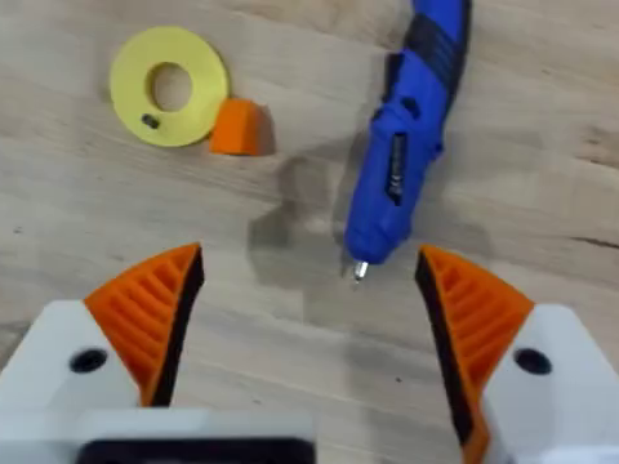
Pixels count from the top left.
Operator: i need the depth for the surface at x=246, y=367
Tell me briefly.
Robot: 39.8 cm from the camera.
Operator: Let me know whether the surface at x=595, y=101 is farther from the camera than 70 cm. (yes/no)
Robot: no
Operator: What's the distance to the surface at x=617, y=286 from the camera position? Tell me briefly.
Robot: Close to 38.6 cm.
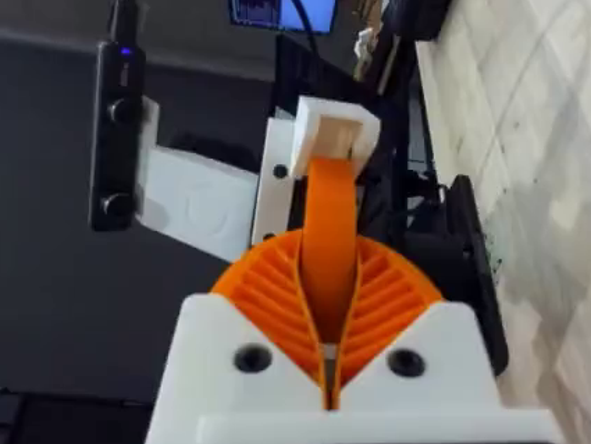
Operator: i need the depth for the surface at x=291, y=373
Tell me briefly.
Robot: 13.5 cm from the camera.
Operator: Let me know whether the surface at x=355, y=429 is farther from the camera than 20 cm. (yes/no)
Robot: no
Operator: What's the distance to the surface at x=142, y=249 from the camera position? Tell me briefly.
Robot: Close to 232.8 cm.
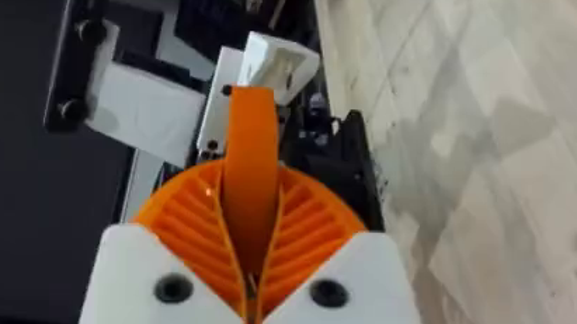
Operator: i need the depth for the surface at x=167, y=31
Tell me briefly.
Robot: 288.3 cm from the camera.
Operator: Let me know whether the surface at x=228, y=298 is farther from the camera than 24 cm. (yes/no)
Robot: no
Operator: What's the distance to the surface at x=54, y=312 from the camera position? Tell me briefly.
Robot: Close to 187.7 cm.
